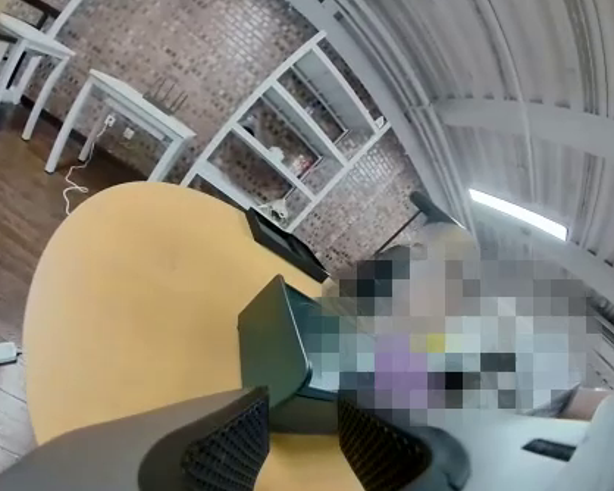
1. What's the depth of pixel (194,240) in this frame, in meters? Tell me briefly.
Looking through the camera, pixel (194,240) is about 0.35 m away.
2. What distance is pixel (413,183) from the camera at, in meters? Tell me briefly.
From the lens, pixel (413,183) is about 3.04 m away.
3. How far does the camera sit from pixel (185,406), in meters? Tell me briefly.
Measured from the camera, pixel (185,406) is 0.06 m away.
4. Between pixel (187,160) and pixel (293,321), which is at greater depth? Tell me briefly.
Between pixel (187,160) and pixel (293,321), the more distant from the lens is pixel (187,160).
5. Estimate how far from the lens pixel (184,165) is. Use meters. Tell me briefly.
Pixel (184,165) sits 2.04 m from the camera.
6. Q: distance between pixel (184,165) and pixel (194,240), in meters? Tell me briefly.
The actual distance between pixel (184,165) and pixel (194,240) is close to 2.14 m.
